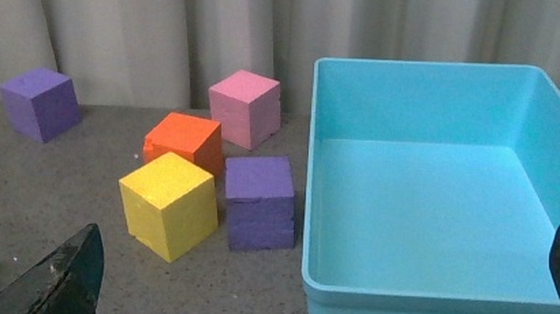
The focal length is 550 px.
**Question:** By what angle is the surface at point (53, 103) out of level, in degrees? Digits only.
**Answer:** 89

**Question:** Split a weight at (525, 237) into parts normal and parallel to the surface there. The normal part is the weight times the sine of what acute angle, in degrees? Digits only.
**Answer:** 90

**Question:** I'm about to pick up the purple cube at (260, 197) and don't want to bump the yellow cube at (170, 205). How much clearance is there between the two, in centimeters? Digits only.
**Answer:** 1.0

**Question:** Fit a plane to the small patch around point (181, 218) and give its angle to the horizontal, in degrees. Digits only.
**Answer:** 87

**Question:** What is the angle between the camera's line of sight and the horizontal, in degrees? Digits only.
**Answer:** 34

